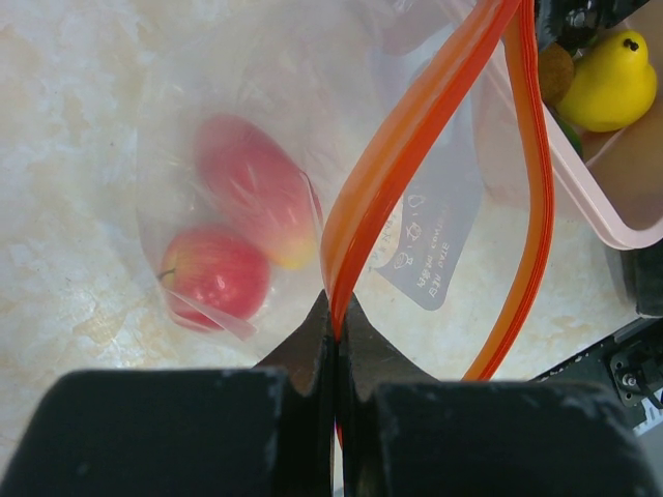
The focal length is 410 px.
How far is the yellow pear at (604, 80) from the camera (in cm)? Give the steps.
Real span: about 6.7 cm
Opposite edges: (585, 56), (636, 120)
Apparent span = sqrt((636 - 585)^2 + (120 - 56)^2) = 82 px
Depth = focal length * real span / apparent span = 410 * 6.7 / 82 = 33.5 cm
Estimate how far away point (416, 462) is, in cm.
3.0
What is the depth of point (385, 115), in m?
0.355
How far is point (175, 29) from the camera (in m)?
0.311
